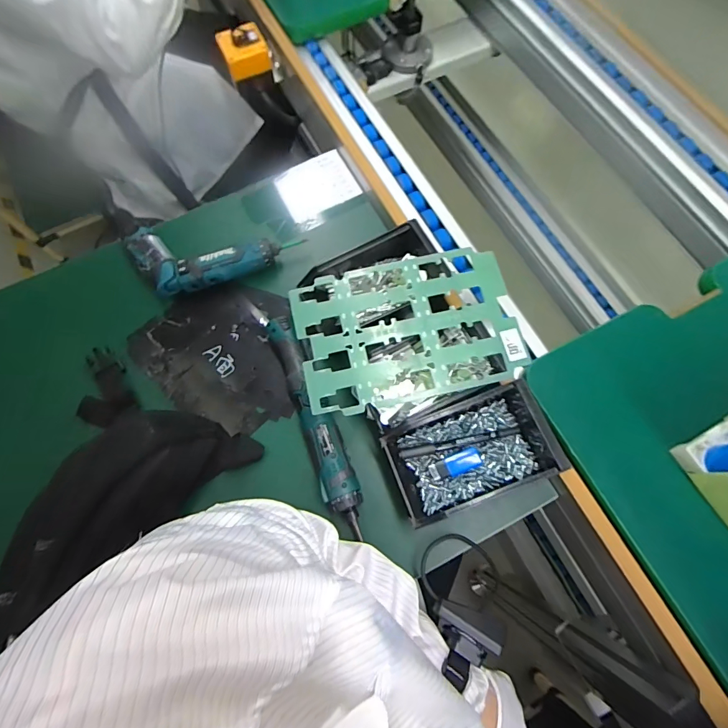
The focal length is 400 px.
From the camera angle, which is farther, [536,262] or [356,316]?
[536,262]

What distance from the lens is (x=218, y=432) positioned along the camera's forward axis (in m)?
0.492

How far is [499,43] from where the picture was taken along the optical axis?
83.2cm

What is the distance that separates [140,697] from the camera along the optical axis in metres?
0.163

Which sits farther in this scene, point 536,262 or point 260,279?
point 536,262

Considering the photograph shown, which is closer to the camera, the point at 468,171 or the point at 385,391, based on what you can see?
the point at 385,391

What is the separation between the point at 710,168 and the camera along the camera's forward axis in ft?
2.006

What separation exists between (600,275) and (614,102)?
42.1 cm

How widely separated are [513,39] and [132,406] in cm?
97.1

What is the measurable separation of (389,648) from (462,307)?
343 mm

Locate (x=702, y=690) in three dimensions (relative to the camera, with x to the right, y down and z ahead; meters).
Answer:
(0.322, 0.311, 0.381)

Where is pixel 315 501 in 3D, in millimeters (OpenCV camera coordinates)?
(-61, 173, 504)

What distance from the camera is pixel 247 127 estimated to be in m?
0.864

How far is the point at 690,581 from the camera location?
1.386 feet

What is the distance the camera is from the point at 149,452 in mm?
438

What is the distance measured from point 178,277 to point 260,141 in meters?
0.600

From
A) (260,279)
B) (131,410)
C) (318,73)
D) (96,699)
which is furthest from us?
(318,73)

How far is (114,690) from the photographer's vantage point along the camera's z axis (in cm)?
15.9

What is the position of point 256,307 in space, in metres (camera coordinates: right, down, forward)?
(-0.152, -0.080, 0.564)

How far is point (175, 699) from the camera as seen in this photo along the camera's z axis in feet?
0.566

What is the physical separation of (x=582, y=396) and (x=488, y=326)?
14.3 cm

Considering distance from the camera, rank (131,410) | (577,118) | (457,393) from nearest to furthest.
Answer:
(457,393) → (131,410) → (577,118)

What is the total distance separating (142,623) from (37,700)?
0.039 metres
